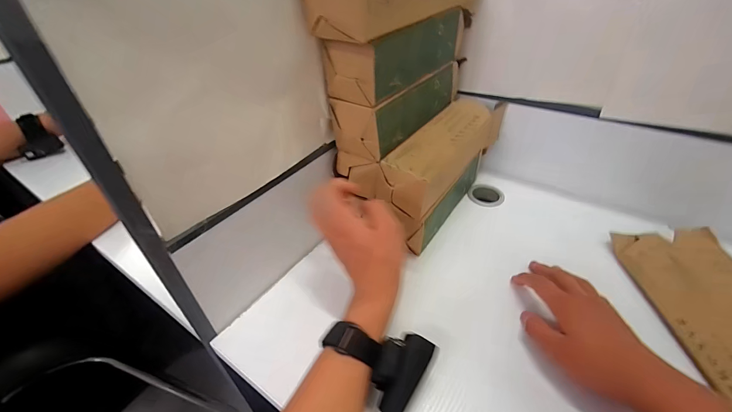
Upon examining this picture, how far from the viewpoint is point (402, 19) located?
1.085 feet

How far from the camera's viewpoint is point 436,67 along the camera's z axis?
0.441 meters

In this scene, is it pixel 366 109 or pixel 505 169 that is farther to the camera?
pixel 505 169

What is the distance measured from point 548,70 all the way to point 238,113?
0.455 meters

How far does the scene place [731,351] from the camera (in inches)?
12.41

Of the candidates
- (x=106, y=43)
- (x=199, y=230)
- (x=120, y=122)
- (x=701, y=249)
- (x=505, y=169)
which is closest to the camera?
(x=106, y=43)

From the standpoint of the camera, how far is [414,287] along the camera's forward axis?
0.411 m

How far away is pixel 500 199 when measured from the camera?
547mm

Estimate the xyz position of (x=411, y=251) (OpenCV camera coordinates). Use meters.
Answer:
(0.062, 0.063, 0.447)

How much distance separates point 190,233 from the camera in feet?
0.975

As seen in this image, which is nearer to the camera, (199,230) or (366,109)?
(199,230)

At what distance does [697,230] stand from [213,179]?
0.588m

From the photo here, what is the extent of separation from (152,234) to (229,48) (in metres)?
0.168

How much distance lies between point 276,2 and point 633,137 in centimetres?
53.1

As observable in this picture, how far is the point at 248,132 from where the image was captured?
0.314 meters

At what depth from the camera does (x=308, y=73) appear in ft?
1.163

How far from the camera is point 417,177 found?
0.364 meters

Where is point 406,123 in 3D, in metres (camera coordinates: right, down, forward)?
(0.051, -0.105, 0.416)

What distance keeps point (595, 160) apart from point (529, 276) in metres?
0.285

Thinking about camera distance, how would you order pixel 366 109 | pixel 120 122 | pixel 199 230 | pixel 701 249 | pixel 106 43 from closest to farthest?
pixel 106 43
pixel 120 122
pixel 199 230
pixel 366 109
pixel 701 249

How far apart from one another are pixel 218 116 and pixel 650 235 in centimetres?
54.6

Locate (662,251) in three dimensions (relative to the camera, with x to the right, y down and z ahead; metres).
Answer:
(0.372, 0.057, 0.408)

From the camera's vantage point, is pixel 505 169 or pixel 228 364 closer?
pixel 228 364
